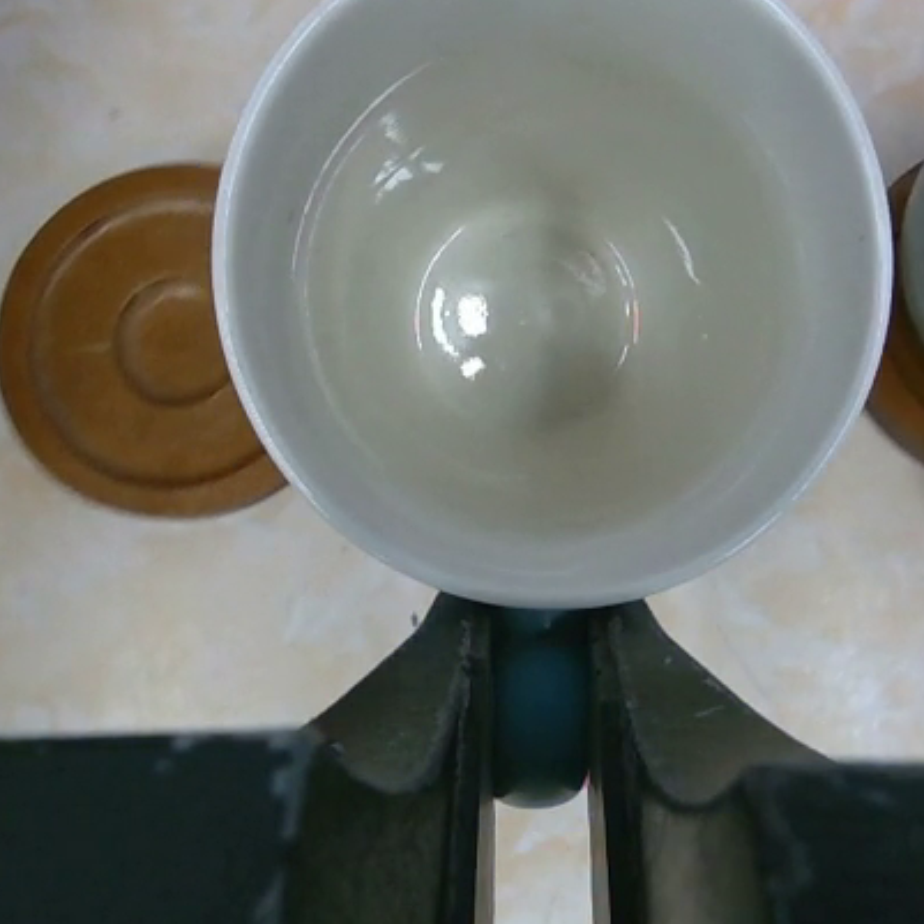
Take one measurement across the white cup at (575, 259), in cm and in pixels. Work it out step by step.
Actual size: about 8.2 cm
Opposite edges: (215, 259), (888, 259)
Size in the image = 888 - 215 = 673 px
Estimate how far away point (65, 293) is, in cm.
27.1
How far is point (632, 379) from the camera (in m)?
0.149
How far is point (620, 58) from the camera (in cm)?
12.5
